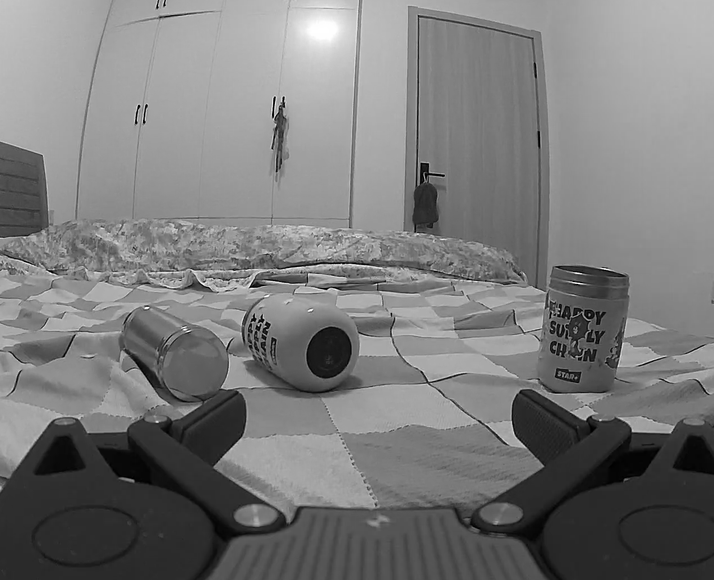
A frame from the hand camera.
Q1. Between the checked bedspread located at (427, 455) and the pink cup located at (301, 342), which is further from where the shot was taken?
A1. The pink cup.

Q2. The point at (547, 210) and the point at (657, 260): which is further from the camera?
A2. The point at (547, 210).

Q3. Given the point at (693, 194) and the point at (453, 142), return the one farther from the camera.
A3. The point at (453, 142).

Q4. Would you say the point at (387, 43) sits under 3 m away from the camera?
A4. Yes.

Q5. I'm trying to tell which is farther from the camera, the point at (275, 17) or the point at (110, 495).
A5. The point at (275, 17).

